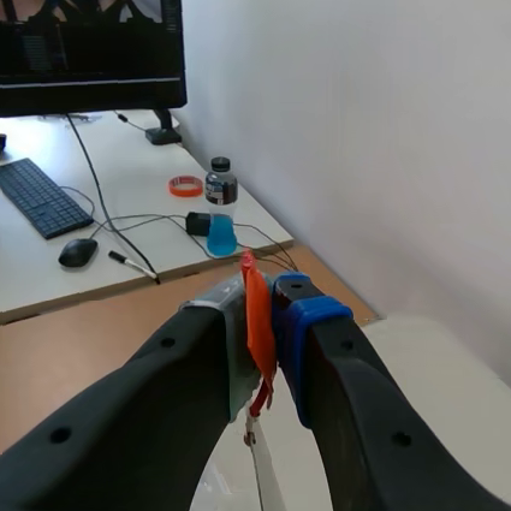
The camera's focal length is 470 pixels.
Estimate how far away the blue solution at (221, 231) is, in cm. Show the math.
Real size: about 9.3 cm
Edges: (221, 215), (221, 256)
Apparent size = 256 - 215 = 41 px
Depth = focal length * real size / apparent size = 470 * 9.3 / 41 = 106.6 cm
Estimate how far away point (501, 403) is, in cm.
56.1
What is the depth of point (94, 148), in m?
1.416
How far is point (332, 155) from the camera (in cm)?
98.5
